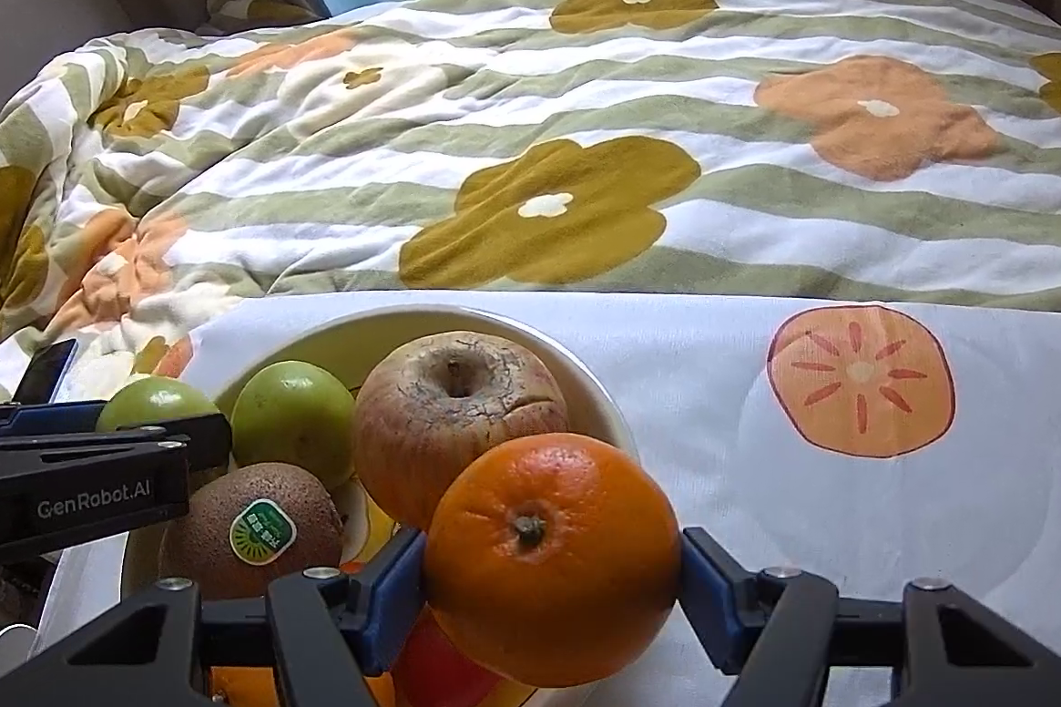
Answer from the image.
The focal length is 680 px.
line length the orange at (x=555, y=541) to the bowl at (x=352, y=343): 19 centimetres.
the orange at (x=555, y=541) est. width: 5 centimetres.
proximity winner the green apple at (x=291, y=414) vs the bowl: The green apple.
